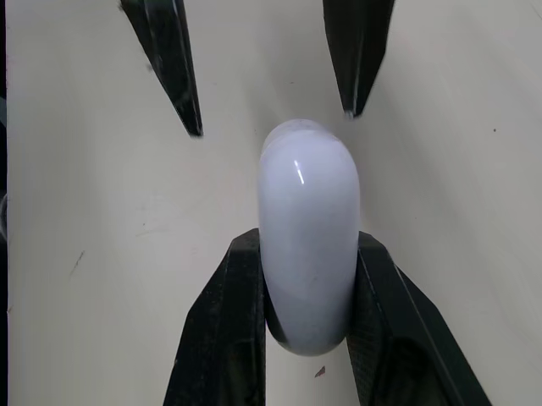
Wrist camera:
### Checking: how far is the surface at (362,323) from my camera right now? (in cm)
6.5 cm

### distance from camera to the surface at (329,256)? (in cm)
6.4 cm

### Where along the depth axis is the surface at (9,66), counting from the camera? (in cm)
23.6 cm

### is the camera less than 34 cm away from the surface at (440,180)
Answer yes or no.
yes

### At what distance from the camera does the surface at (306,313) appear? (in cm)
6.7 cm

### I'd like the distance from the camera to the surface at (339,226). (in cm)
6.3 cm

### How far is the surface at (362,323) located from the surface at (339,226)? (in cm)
2.0 cm

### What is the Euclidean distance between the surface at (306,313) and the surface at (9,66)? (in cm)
28.7 cm

